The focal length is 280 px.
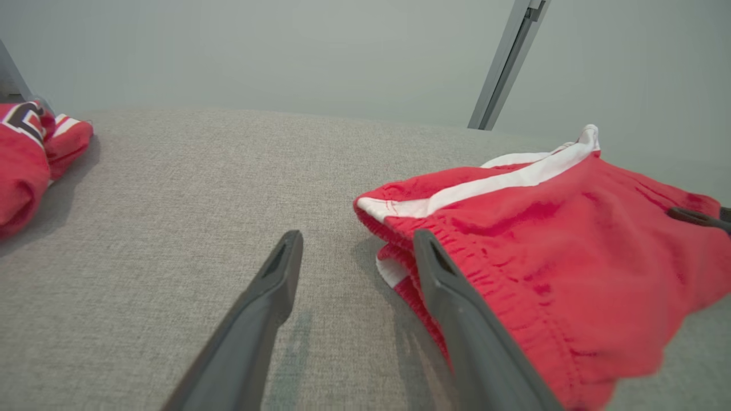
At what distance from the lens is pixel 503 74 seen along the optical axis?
22.81 inches

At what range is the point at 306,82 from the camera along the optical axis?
0.566m

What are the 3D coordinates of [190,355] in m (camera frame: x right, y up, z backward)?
(-0.076, -0.060, -0.118)

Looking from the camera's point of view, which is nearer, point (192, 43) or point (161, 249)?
point (161, 249)

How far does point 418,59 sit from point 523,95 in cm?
26.1

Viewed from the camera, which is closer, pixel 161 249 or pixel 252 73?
pixel 161 249

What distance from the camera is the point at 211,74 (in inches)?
21.58

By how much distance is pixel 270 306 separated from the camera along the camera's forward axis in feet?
0.244

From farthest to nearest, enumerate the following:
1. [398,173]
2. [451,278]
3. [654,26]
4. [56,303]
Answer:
1. [654,26]
2. [398,173]
3. [56,303]
4. [451,278]

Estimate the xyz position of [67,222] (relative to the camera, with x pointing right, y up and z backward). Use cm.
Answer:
(-18.3, -0.3, -16.3)

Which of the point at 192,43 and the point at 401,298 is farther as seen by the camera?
the point at 192,43

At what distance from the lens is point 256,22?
1.609 feet

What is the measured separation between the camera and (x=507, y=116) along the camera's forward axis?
64.3 centimetres

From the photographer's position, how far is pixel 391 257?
15.0cm

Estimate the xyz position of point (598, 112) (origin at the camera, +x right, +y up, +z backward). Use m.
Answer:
(0.550, 0.248, -0.629)

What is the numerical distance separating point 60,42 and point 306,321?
765 millimetres

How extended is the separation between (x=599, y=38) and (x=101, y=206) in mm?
810

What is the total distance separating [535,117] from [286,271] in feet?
2.451

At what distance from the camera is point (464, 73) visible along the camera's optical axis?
1.853 feet

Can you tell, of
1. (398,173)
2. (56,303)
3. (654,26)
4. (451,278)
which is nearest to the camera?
(451,278)

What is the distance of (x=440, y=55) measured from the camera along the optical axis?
0.538 meters

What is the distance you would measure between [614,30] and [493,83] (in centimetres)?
24.5

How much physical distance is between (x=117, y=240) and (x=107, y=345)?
66 millimetres
